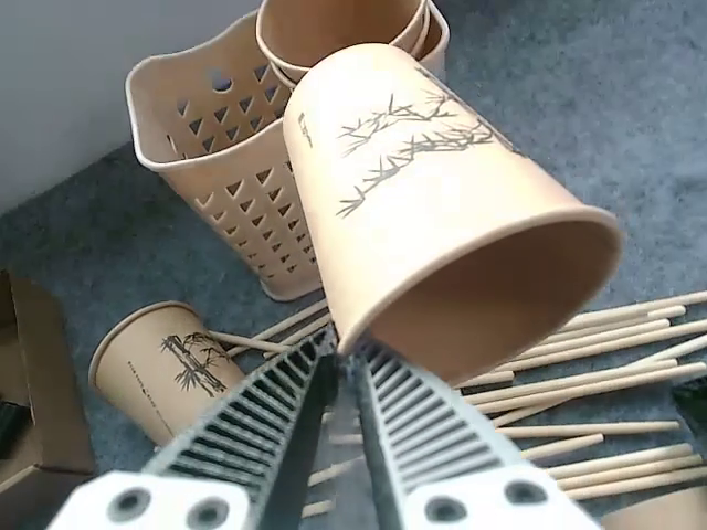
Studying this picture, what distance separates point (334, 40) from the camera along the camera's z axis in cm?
26.5

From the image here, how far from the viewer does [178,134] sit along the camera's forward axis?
276mm

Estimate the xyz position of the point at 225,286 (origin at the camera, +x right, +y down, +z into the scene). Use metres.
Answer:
(-0.094, 0.016, 0.369)

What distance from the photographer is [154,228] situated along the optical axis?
0.408 m

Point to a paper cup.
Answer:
[442, 210]

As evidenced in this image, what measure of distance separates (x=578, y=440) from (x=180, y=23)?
41.8 centimetres

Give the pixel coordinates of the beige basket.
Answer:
(210, 166)

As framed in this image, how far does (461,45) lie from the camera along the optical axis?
0.426 meters

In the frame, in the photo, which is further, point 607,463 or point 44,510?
point 44,510

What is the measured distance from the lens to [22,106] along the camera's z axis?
0.396 m

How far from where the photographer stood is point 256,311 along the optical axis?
0.354 m

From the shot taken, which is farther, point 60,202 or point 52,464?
point 60,202

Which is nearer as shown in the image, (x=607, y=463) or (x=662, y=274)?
(x=607, y=463)

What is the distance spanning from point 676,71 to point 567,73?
7.6cm

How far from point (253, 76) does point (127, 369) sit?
0.572 feet

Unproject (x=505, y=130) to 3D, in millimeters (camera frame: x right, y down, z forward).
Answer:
(116, -102, 380)

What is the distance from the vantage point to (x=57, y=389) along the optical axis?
332 millimetres

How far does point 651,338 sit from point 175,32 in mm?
415

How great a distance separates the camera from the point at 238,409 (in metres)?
0.101
